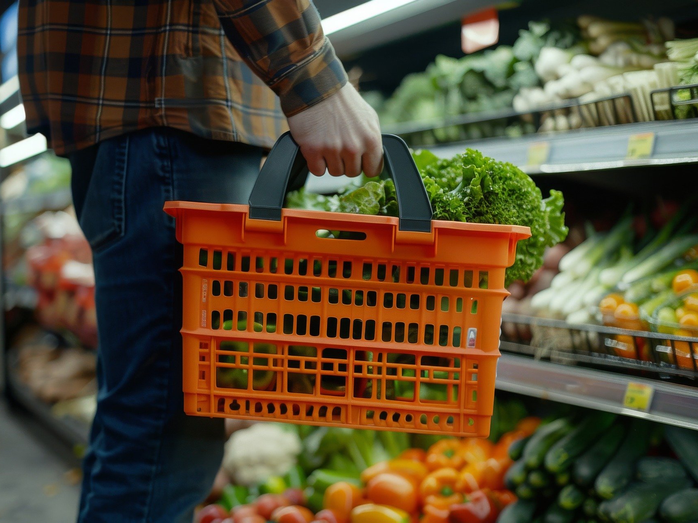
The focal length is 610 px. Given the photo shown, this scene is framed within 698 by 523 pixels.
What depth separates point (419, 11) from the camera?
67.7 inches

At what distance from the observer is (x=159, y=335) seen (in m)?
1.00

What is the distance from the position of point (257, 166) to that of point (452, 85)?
4.09 feet

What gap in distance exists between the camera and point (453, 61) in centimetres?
222

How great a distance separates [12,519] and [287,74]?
6.87ft

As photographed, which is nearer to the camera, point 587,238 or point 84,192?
point 84,192

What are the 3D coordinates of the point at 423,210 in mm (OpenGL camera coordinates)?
(99, 68, -808)

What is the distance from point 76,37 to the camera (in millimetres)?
1016

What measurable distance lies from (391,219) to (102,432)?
2.15 feet

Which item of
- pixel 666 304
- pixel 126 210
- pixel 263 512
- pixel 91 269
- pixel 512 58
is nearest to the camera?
pixel 126 210

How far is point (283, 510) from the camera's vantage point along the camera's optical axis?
1.65 meters

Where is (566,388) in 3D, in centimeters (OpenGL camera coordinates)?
(49, -29, -137)

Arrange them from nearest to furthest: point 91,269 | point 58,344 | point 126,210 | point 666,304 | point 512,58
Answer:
1. point 126,210
2. point 666,304
3. point 512,58
4. point 91,269
5. point 58,344

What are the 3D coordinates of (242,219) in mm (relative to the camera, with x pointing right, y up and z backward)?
(-143, 56, -815)

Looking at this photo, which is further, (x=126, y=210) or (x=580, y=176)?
(x=580, y=176)

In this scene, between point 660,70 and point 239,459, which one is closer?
point 660,70

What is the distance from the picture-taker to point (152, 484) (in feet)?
3.34

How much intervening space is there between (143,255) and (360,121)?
417 mm

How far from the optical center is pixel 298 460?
2075 millimetres

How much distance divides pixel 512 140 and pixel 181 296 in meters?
0.94

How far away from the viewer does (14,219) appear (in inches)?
156

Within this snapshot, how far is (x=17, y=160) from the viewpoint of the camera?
361cm

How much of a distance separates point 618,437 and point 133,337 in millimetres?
1213
